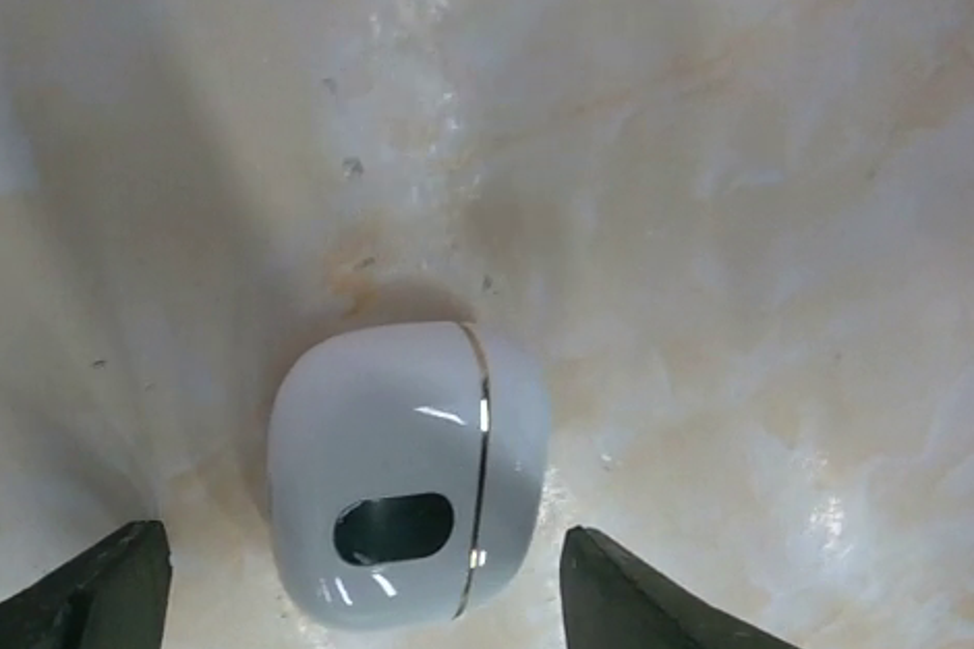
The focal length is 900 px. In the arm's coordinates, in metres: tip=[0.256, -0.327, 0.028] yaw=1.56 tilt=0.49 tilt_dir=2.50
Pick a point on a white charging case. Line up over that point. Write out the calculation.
White charging case: pixel (413, 409)
Spot straight below the gripper: (358, 551)
Error right in the picture ≈ 0.006 m
Error up in the picture ≈ 0.029 m
Picture right, in the arm's axes = (cos(yaw), sin(yaw)) = (cos(1.56), sin(1.56)) = (0.011, 1.000)
Picture up, in the arm's axes = (-sin(yaw), cos(yaw)) = (-1.000, 0.011)
Move = error right × picture right + error up × picture up = 0.006 × (0.011, 1.000) + 0.029 × (-1.000, 0.011) = (-0.029, 0.006) m
New position = tip + move = (0.256, -0.327) + (-0.029, 0.006) = (0.227, -0.321) m
Distance to move = √((-0.029)² + 0.006²) = 0.030 m
Already lined up (within 0.02 m)? 0.030 ≥ 0.02, so no
